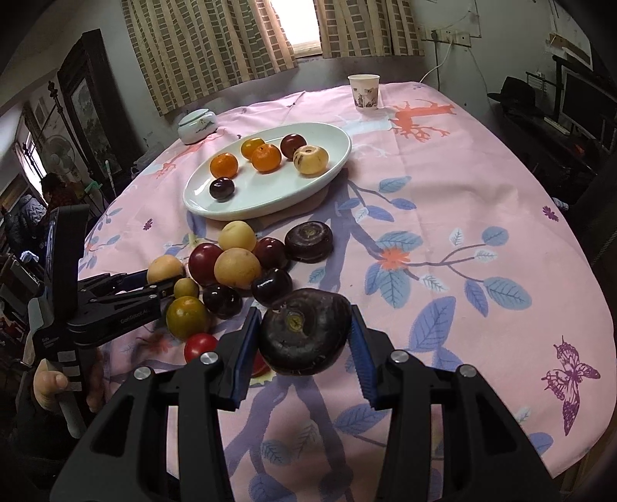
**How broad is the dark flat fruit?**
1.7 inches

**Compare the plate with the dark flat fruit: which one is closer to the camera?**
the dark flat fruit

